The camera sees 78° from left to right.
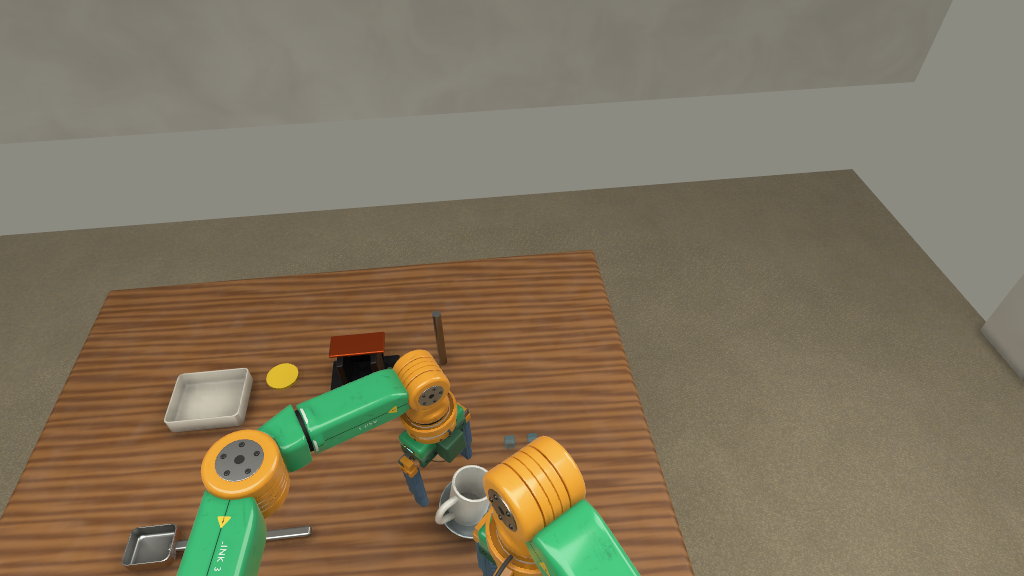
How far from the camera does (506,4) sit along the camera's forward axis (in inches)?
122.93

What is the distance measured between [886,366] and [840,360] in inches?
6.07

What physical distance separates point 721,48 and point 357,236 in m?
2.210

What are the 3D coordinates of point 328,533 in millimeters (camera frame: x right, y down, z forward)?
(-292, 390, 1000)

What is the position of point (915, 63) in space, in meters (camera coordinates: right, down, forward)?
(2.321, -1.291, 3.618)

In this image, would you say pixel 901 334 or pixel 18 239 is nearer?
pixel 901 334

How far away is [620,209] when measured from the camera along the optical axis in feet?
9.430

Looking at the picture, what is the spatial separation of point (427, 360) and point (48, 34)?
10.963 feet

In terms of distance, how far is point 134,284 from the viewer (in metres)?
2.560

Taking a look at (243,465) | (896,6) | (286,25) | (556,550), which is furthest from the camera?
(896,6)

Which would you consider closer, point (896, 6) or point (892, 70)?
point (896, 6)

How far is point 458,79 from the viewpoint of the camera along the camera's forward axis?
3.369 meters

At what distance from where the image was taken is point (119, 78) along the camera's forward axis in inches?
124.41

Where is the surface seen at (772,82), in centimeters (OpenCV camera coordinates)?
(149.0, -117.6, 359.8)

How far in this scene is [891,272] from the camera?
2561 millimetres

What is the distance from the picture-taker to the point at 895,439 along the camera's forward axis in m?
2.015

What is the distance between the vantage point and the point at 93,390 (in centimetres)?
120.3

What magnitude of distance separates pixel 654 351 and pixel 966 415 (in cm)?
102.2

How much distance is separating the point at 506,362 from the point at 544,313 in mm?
153

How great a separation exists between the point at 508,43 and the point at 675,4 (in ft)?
2.872

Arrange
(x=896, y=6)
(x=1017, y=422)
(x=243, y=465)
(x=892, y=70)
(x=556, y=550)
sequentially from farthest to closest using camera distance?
(x=892, y=70) > (x=896, y=6) > (x=1017, y=422) > (x=243, y=465) > (x=556, y=550)

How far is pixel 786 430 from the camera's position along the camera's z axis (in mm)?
2043

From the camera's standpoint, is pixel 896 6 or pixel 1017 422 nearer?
pixel 1017 422
